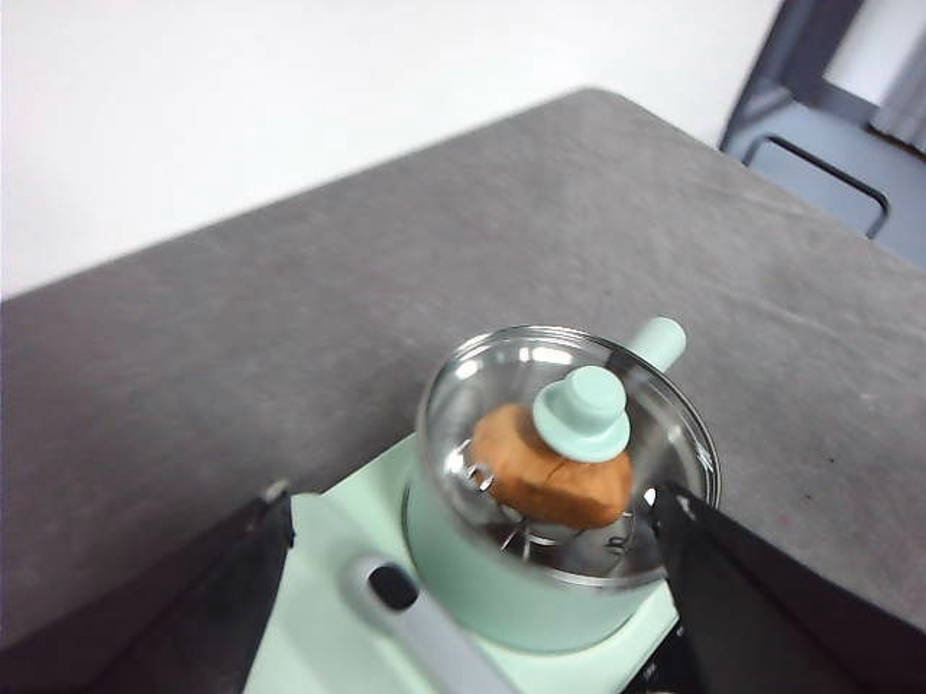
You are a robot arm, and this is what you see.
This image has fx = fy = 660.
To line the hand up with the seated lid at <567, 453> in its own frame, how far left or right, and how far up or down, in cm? right 4.4cm, down 8.6cm
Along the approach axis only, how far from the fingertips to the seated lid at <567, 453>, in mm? 171mm
